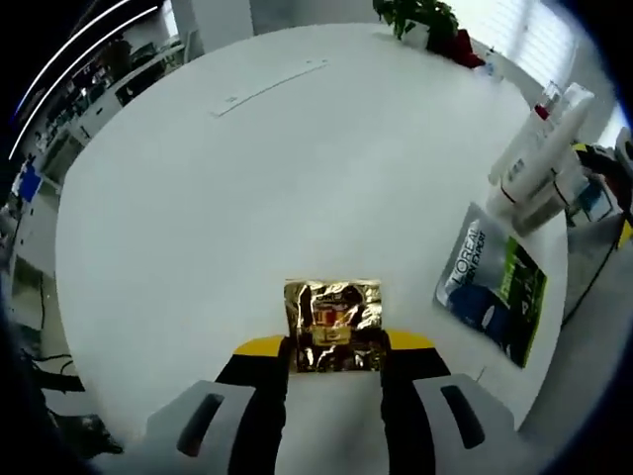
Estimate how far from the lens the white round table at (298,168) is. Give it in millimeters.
about 196 millimetres
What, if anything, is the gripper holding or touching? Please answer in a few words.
A shiny gold foil packet
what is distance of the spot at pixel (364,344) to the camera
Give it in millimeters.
about 113 millimetres
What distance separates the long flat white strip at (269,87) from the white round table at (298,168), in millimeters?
about 212 millimetres
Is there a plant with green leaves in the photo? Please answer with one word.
Yes
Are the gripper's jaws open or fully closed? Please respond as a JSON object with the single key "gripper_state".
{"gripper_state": "open"}
